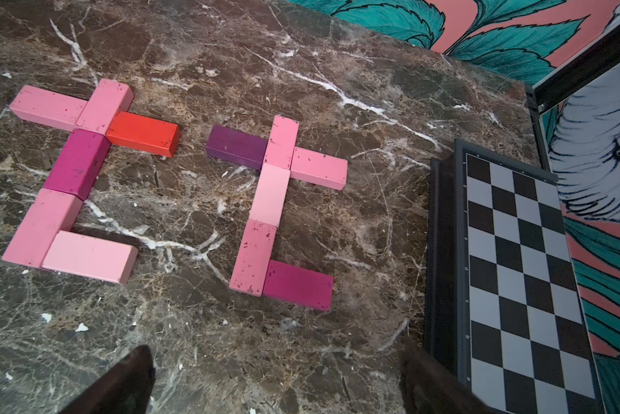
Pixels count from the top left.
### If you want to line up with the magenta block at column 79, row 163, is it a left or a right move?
left

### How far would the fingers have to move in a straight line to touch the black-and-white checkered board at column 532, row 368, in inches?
around 9.7 inches

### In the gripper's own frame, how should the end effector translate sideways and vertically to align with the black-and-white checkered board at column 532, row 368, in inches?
8.4 inches to the right and 4.2 inches down

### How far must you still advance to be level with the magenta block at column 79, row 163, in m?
around 0.155 meters

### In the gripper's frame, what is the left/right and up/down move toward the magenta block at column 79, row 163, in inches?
7.0 inches to the left and 1.1 inches up

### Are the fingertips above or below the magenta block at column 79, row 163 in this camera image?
below

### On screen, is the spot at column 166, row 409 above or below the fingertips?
below

